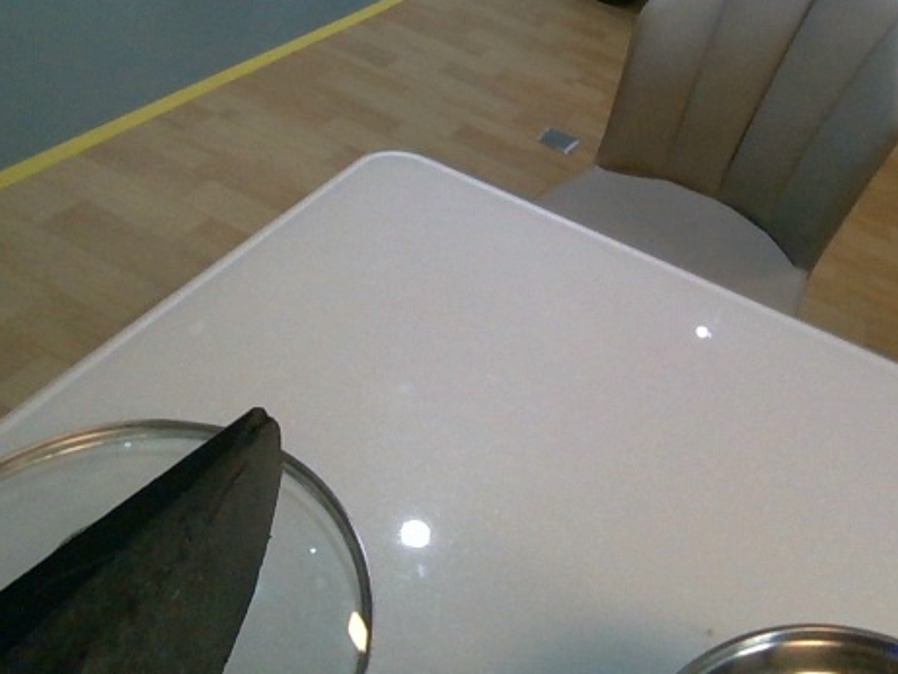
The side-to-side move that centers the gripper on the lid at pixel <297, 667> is 12 centimeters left.
